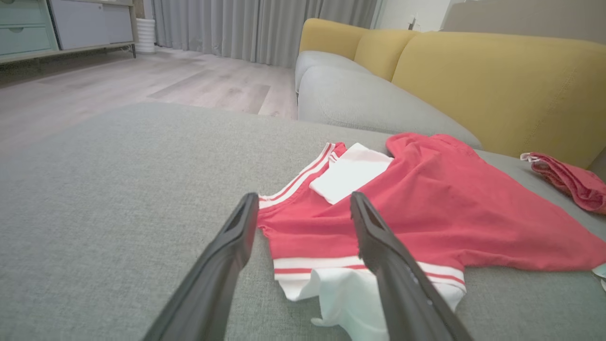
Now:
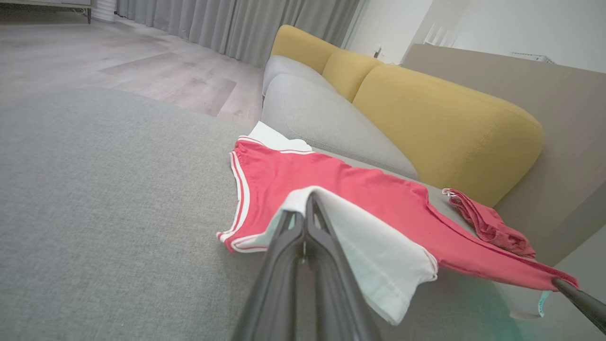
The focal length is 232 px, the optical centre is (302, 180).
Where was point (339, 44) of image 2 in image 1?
[367, 26]
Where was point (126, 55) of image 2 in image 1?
[168, 79]
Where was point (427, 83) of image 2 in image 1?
[478, 41]
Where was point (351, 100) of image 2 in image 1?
[390, 79]
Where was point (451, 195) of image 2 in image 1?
[534, 160]
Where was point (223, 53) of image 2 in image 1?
[254, 61]
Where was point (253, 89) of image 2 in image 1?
[287, 89]
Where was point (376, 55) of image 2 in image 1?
[410, 27]
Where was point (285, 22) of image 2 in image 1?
[309, 16]
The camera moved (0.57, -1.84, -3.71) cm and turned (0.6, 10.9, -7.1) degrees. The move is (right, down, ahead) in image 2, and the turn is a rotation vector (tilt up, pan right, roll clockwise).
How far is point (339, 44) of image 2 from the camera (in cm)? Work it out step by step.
Same point in image 1: (367, 26)
Lens distortion: small
With the camera's turn undone = (367, 26) rotated by (-0.6, -10.9, 7.1) degrees = (338, 42)
Shift in y = 42 - 44 = -2 px, too small to triangulate
Depth ≈ 342.5 cm
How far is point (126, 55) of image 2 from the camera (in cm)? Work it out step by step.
Same point in image 1: (168, 79)
Lens distortion: too large to triangulate
Depth ≈ 172.8 cm
